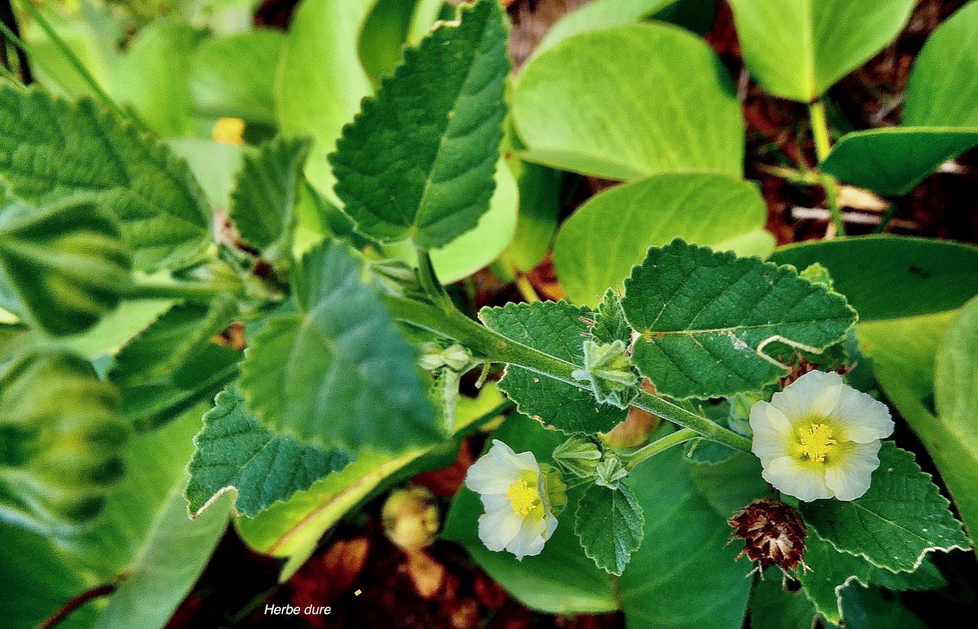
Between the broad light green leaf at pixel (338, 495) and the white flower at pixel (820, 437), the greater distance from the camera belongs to the broad light green leaf.
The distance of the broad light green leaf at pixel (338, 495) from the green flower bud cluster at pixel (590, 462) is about 0.058 m.
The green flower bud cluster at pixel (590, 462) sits 0.096 m from the camera.
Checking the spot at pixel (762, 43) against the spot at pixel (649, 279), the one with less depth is the spot at pixel (649, 279).
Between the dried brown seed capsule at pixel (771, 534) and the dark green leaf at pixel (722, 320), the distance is 0.029 m.
